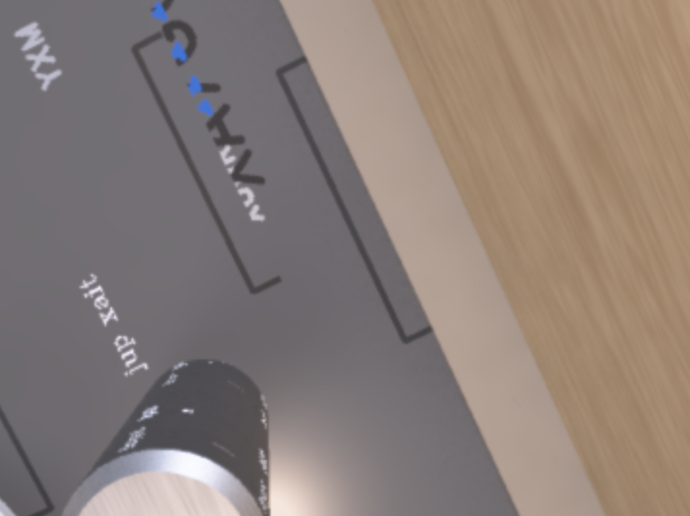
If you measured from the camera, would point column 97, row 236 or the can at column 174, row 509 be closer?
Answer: The nearer one is the can at column 174, row 509.
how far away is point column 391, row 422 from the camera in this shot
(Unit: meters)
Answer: Close to 0.308 meters.
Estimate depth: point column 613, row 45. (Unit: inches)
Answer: It's roughly 23.5 inches from the lens.
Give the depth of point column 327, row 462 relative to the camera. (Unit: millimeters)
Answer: Depth: 306 millimeters.
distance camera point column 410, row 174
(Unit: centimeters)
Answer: Point column 410, row 174 sits about 117.3 centimeters away.
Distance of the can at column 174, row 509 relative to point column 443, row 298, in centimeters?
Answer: Approximately 103.8 centimeters.
